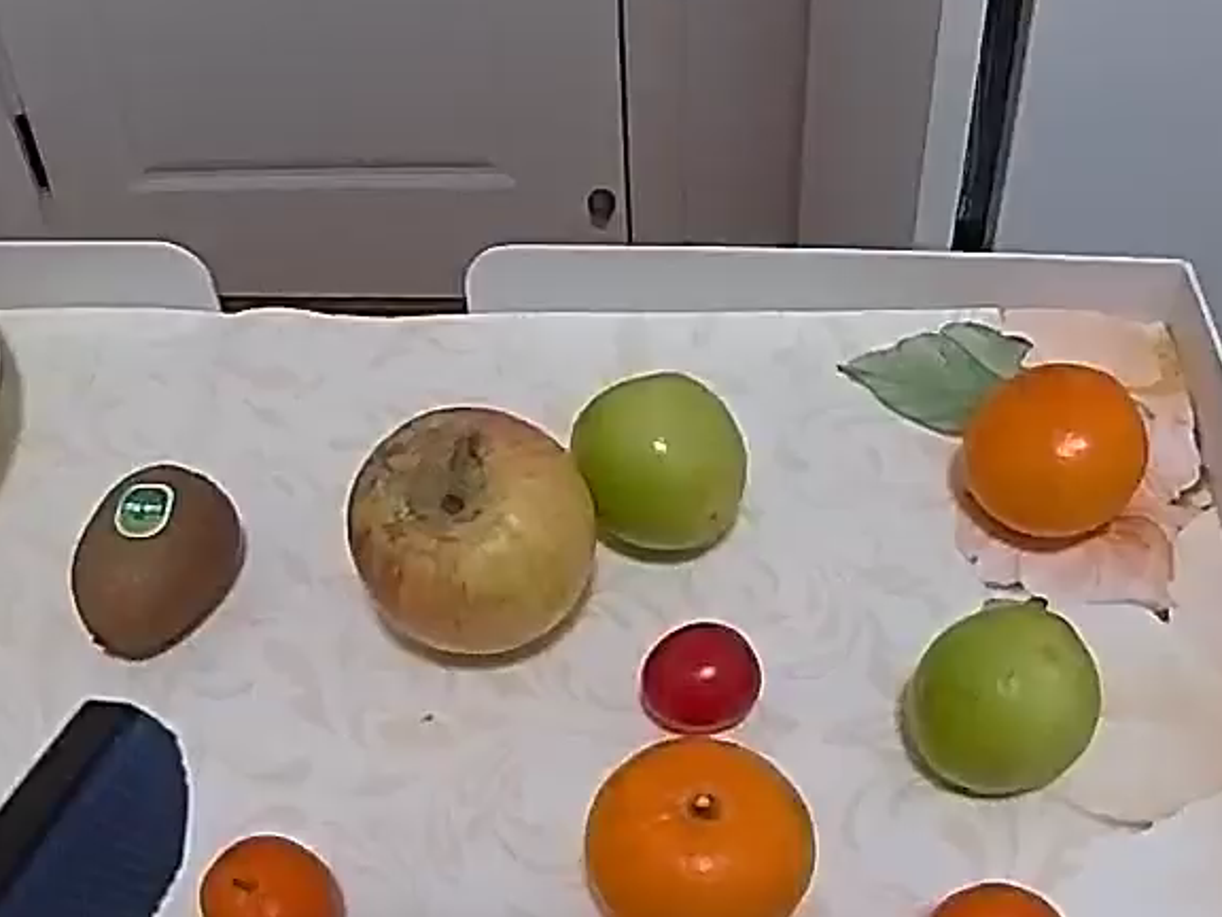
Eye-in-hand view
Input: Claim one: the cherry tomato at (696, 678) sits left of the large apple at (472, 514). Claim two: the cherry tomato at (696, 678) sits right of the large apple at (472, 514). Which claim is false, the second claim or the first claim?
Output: the first claim
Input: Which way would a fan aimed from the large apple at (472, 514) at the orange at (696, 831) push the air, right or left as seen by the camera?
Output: right
